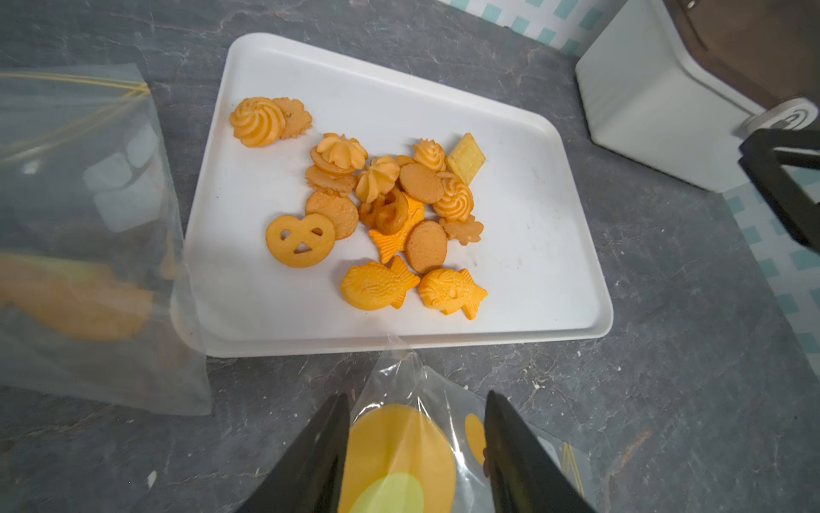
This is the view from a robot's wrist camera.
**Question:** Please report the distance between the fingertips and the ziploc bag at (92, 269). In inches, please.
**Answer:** 8.3 inches

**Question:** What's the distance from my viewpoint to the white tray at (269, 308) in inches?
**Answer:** 7.8 inches

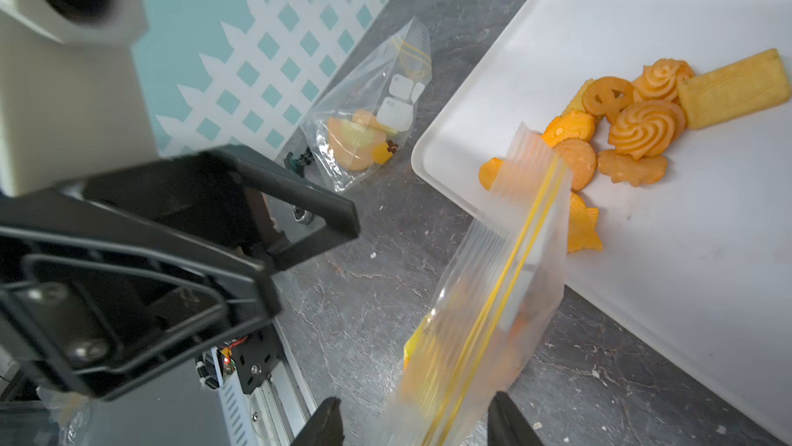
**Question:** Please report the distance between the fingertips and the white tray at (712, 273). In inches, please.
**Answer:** 8.9 inches

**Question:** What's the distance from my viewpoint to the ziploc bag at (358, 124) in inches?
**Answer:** 13.3 inches

